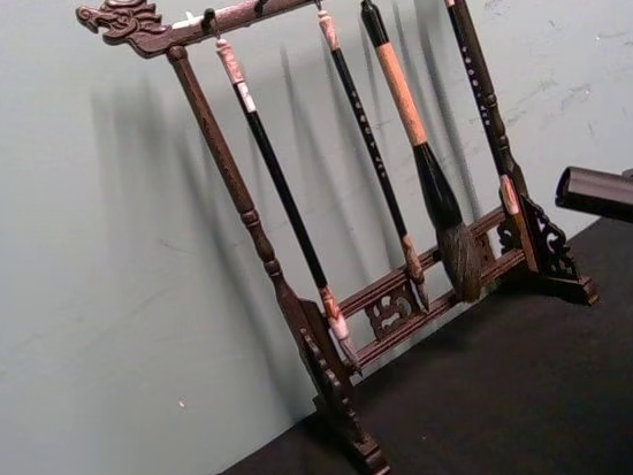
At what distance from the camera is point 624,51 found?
64.2 cm

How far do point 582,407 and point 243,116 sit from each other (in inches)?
16.74

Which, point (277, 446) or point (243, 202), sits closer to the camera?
point (243, 202)

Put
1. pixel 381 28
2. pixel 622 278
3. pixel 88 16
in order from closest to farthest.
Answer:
pixel 88 16, pixel 381 28, pixel 622 278

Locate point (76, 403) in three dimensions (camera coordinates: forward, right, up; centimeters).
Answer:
(45.0, -23.9, -16.5)

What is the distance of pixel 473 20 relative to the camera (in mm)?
557

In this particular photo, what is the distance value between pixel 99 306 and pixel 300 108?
11.62 inches

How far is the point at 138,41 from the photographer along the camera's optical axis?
0.337 metres

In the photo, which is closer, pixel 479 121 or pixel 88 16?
pixel 88 16

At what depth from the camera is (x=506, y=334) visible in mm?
507

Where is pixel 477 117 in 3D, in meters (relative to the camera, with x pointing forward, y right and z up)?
(0.572, 0.204, 0.152)

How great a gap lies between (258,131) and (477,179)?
1.077ft

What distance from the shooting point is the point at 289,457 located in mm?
464

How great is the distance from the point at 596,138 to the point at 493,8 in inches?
9.46

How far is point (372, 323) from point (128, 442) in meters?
0.281

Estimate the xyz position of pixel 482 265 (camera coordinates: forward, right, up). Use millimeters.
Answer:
(500, 182, -30)

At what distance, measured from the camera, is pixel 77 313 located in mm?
446

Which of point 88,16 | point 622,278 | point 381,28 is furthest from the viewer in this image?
point 622,278

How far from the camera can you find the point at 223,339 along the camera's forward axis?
0.492 meters

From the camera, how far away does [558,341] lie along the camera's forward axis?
18.72 inches

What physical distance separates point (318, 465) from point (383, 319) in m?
0.155

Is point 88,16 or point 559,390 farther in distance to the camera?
point 559,390

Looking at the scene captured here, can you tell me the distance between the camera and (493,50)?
57.1cm
